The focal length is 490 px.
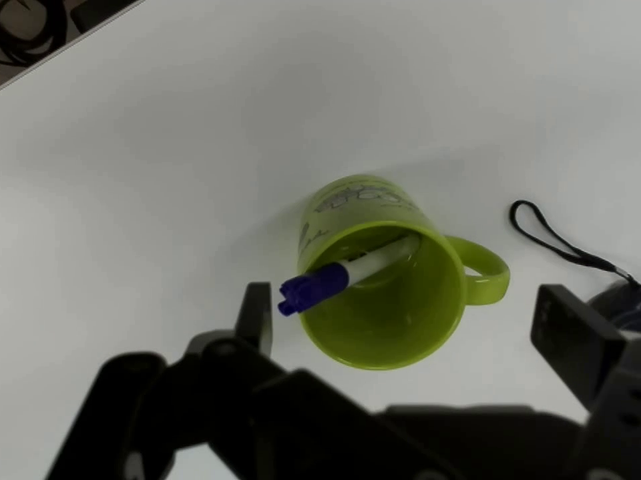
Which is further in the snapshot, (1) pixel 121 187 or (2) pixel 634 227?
(2) pixel 634 227

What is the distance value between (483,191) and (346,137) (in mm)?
99

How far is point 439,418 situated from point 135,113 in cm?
27.3

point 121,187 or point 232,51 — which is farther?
point 121,187

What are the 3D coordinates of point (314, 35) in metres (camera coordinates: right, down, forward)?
(-0.004, -0.121, 0.291)

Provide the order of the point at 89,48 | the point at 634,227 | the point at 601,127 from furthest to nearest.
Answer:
the point at 634,227
the point at 601,127
the point at 89,48

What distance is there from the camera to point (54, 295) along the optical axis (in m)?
0.344

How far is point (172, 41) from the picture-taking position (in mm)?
289

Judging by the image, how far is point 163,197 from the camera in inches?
12.68

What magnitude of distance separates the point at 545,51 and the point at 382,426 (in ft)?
0.954

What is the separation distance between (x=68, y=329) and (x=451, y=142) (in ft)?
0.981

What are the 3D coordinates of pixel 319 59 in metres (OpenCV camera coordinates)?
(-0.001, -0.109, 0.296)

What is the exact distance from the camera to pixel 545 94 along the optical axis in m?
0.308

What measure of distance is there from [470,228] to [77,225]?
10.48 inches

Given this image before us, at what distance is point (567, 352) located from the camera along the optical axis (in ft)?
0.462

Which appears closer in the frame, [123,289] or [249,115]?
[249,115]

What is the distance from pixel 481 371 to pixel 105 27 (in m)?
0.350

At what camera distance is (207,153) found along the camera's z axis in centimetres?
31.3

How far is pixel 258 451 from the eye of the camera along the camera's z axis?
0.321ft

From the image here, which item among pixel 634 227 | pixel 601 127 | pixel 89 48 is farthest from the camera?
pixel 634 227

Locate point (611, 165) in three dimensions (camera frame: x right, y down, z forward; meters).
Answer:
(0.192, -0.049, 0.326)

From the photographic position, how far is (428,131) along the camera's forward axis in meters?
0.314

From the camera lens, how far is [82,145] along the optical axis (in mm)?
308
